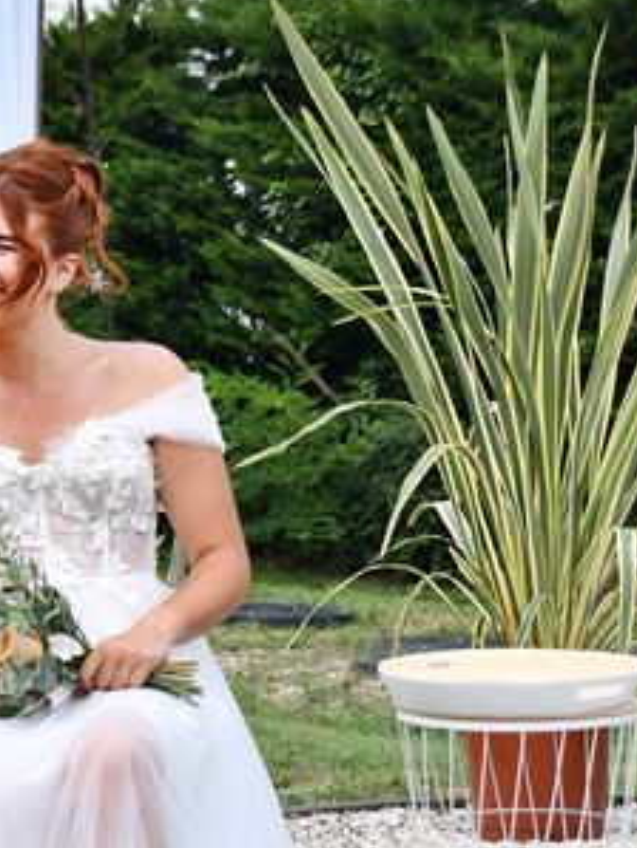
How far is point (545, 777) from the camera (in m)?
4.55
